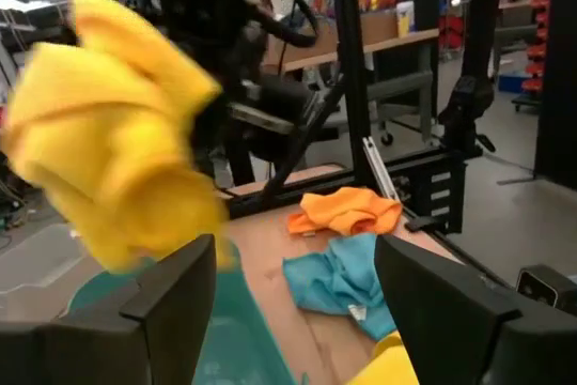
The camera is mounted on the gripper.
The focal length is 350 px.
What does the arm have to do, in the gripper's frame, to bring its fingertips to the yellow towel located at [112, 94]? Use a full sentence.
In the end effector's own frame, reaching the yellow towel located at [112, 94] takes a move of 8.1 cm left, 4.5 cm up and 6.8 cm forward.
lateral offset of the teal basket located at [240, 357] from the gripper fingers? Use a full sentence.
Taken left-right from the claw, the teal basket located at [240, 357] is located 4.2 cm left.
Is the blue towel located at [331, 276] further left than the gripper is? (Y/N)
N
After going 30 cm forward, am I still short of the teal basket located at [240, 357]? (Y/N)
N
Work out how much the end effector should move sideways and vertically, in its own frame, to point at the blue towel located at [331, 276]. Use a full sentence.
Aligning the claw with the blue towel located at [331, 276] in gripper coordinates takes 7.8 cm right and 21.0 cm down.
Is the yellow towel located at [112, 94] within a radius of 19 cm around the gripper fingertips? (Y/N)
Y
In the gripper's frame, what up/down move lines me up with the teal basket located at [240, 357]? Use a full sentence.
The up/down move of the end effector in its own frame that lines it up with the teal basket located at [240, 357] is 26.2 cm down.
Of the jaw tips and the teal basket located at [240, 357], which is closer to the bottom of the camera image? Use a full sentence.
The teal basket located at [240, 357] is nearer the bottom of the camera image than the jaw tips.
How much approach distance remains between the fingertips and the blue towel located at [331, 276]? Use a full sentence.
Depth-wise, along the approach, the blue towel located at [331, 276] lies in front of the fingers by 31.3 cm.
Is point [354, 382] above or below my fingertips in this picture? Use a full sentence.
Point [354, 382] appears below the fingertips in the picture.
